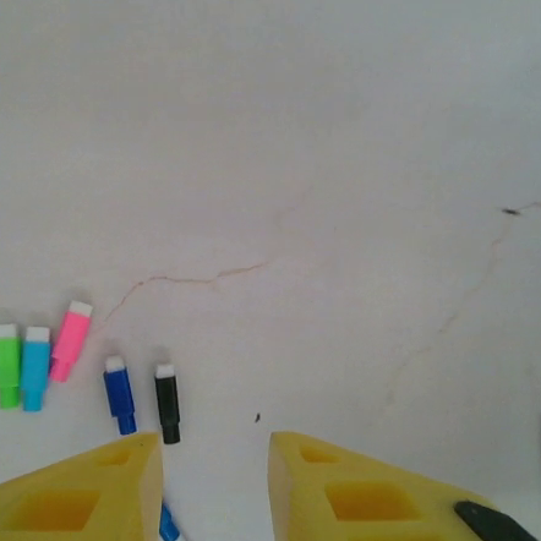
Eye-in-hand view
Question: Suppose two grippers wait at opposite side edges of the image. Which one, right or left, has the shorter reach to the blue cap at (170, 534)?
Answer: left

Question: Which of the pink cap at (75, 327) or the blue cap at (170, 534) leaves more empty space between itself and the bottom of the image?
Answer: the pink cap

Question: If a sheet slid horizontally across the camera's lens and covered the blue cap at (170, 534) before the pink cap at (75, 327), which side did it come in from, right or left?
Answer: right

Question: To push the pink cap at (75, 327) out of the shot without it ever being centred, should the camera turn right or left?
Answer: right

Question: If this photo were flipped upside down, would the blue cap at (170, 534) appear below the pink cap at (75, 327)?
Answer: no

